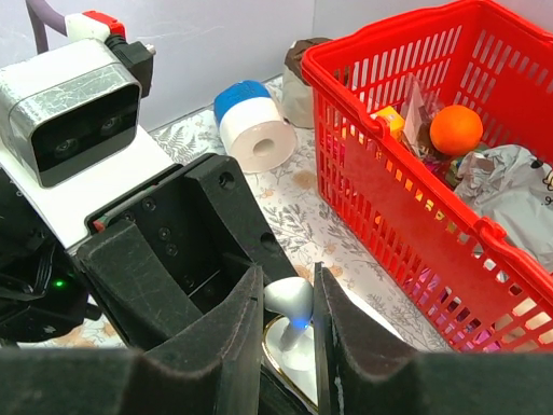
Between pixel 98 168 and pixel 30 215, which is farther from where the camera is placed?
pixel 30 215

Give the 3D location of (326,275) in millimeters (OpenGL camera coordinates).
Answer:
(16, -21, -132)

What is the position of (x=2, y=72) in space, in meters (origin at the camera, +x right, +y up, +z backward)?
(-0.084, 0.041, -0.133)

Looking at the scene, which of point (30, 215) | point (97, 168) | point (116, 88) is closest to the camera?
point (116, 88)

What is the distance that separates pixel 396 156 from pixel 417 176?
3.0 cm

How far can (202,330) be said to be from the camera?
0.292ft

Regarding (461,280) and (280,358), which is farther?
(461,280)

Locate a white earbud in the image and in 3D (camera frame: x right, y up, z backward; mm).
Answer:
(293, 302), at (6, -33, -144)

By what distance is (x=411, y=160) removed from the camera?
1.330 ft

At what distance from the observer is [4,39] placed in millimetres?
578

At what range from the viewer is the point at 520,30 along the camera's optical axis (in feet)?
1.838

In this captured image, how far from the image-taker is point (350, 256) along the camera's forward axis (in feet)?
2.002

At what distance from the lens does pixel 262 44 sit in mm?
855

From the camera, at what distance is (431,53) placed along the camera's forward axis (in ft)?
2.010

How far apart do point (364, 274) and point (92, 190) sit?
474 millimetres

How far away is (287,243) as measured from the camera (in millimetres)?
622

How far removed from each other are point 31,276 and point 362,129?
1.060ft

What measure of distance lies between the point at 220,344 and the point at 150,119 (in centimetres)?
78.3
